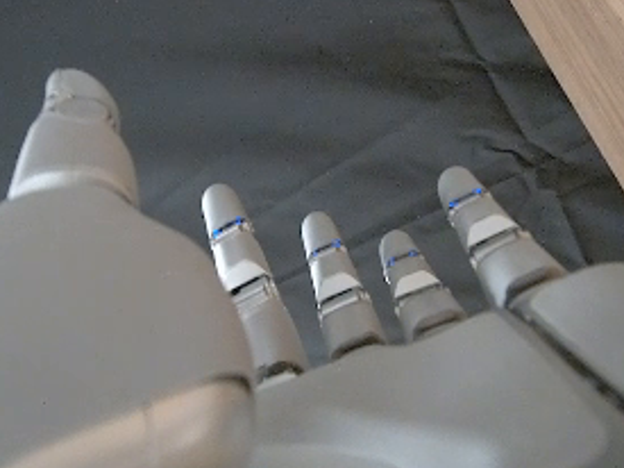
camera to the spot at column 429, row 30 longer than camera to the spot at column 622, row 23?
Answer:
yes
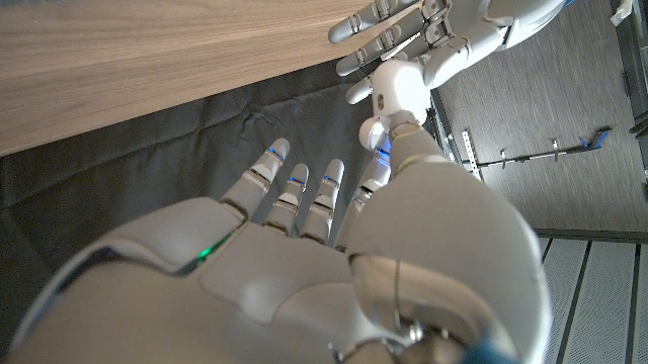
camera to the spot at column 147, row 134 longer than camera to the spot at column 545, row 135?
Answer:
no
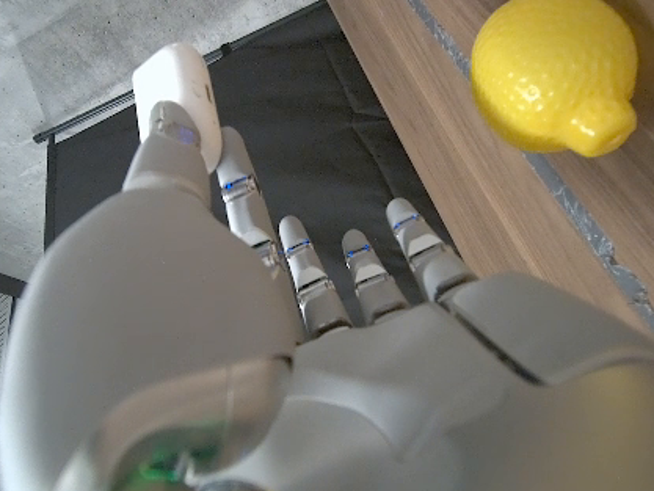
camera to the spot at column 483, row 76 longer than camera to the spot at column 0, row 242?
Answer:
no
